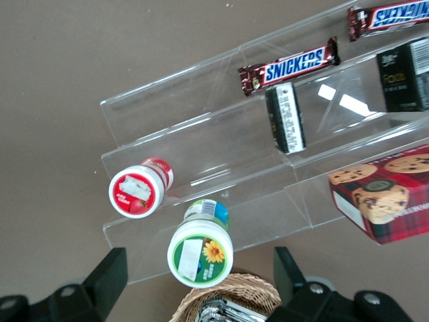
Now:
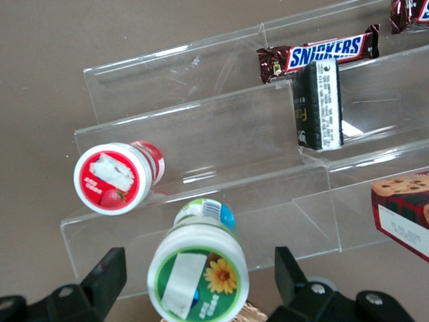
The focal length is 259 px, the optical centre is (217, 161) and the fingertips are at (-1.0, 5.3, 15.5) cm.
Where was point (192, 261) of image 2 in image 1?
[194, 244]
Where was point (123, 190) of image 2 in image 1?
[144, 199]
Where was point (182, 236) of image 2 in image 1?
[186, 229]
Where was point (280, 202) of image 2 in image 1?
[261, 196]
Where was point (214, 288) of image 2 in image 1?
[210, 260]
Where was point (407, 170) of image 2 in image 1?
[357, 160]
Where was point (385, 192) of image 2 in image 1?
[335, 182]
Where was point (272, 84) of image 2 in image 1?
[250, 100]
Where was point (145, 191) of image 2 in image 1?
[159, 199]
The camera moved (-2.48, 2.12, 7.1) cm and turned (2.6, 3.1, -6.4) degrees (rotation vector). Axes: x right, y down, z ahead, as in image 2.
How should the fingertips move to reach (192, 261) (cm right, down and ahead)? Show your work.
Match in image 1: (194, 244)
Lens distortion: small
Corrected for the turn = (194, 244) rotated by (-2.6, -3.1, 6.4) degrees = (169, 254)
Shift in x = 169 - 192 = -23 px
Pixels from centre = 169 - 217 = -48 px
Depth = (focal length * move right - pixels from centre * move ahead) / shift = (259 * (-2.48) - (-48) * 7.1) / (-23) = (-642.32 - (-340.8)) / (-23) = -301.52 / (-23) = 13.1 cm
Right of the camera = (x - centre x) * depth / focal length = (192 - 217) * 13.1 / 259 = -1.3 cm
Down from the camera = (y - centre y) * depth / focal length = (261 - 161) * 13.1 / 259 = 5.1 cm
From the fingertips = (right, down, depth) - fingertips = (-1.3, 5.1, 13.1) - (-1.0, 5.3, 15.5) = (-0.3, -0.2, -2.4) cm
Would the fingertips close on that exact spot? yes
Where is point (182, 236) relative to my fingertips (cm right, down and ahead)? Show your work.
Match in image 1: (186, 229)
Lens distortion: small
Corrected for the turn = (186, 229) rotated by (-2.6, -3.1, 6.4) degrees = (163, 238)
Shift in x = 163 - 182 = -19 px
Pixels from centre = 163 - 217 = -54 px
Depth = (focal length * move right - pixels from centre * move ahead) / shift = (259 * (-2.48) - (-54) * 7.1) / (-19) = (-642.32 - (-383.4)) / (-19) = -258.92 / (-19) = 13.6 cm
Right of the camera = (x - centre x) * depth / focal length = (182 - 217) * 13.6 / 259 = -1.8 cm
Down from the camera = (y - centre y) * depth / focal length = (236 - 161) * 13.6 / 259 = 3.9 cm
From the fingertips = (right, down, depth) - fingertips = (-1.8, 3.9, 13.6) - (-1.0, 5.3, 15.5) = (-0.8, -1.4, -1.9) cm
Would the fingertips close on that exact spot? maybe
